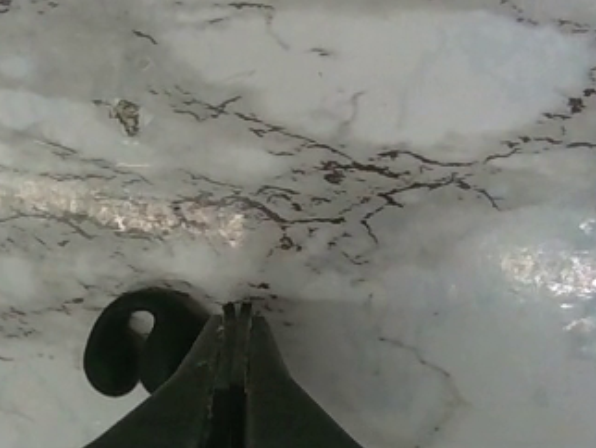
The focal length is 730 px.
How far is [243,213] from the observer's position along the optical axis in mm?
145

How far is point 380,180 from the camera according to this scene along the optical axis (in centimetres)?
13.9

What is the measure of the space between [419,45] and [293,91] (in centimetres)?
2.4

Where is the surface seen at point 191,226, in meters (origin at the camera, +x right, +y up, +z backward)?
(-0.022, -0.001, -0.147)

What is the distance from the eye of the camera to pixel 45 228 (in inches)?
5.97

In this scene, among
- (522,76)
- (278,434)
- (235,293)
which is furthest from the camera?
(235,293)

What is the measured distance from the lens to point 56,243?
0.152 meters

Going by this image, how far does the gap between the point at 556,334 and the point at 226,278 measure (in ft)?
0.218

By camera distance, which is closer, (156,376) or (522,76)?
(522,76)

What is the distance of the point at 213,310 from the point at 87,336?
0.098 ft

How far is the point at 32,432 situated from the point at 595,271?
12.9 cm

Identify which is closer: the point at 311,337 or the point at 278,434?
the point at 278,434

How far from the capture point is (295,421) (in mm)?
90

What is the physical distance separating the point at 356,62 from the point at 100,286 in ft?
0.233

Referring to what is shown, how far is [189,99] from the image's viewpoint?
139 mm

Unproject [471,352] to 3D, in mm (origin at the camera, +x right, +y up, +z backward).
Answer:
(35, -26, -147)

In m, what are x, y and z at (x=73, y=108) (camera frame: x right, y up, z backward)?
(-0.045, 0.023, -0.143)

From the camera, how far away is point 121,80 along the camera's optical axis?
14.0 cm

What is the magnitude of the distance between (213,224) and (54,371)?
2.09 inches

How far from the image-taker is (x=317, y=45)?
0.437ft

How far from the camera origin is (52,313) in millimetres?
158

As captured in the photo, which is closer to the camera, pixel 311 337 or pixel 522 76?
pixel 522 76

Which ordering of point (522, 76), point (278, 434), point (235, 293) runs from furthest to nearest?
point (235, 293), point (522, 76), point (278, 434)
